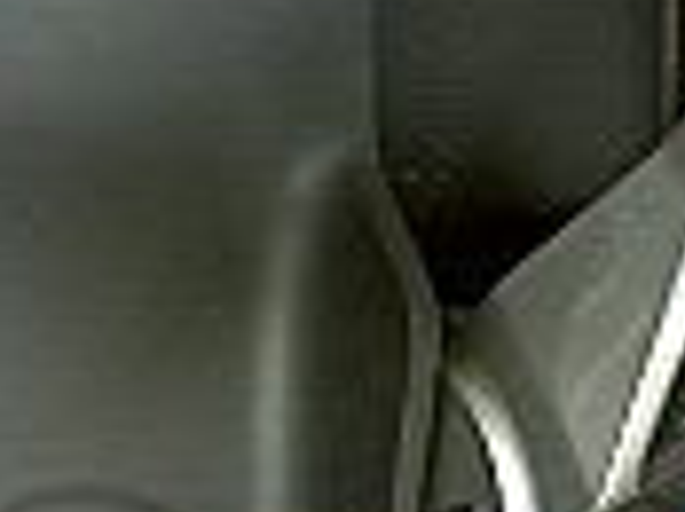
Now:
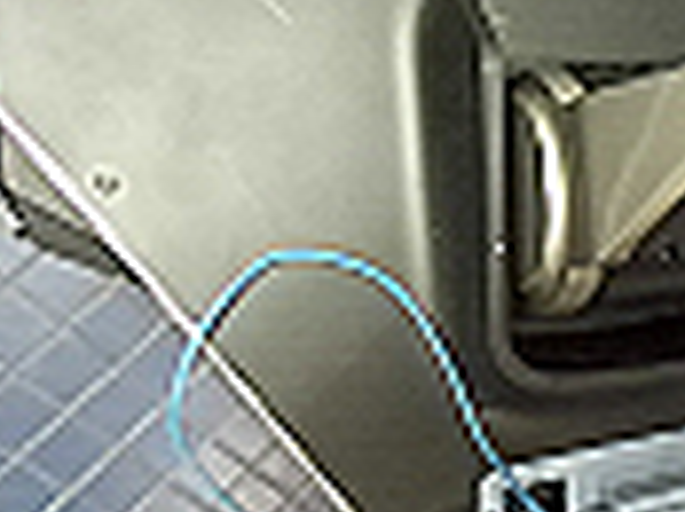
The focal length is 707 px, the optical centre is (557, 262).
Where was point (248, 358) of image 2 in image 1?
out of view
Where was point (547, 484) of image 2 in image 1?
out of view
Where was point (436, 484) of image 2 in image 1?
out of view
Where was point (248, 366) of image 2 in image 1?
out of view
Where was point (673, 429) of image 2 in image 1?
out of view
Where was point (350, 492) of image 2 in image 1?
out of view
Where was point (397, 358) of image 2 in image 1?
out of view
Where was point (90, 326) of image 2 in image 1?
out of view
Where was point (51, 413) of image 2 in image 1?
out of view
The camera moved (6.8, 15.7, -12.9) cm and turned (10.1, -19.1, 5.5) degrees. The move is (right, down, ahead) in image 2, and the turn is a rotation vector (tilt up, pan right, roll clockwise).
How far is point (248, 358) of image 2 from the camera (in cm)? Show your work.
Match in image 1: out of view, so can't triangulate
Estimated depth ≈ 34.2 cm
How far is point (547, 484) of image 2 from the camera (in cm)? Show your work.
Match in image 1: out of view, so can't triangulate
Estimated depth ≈ 41.1 cm
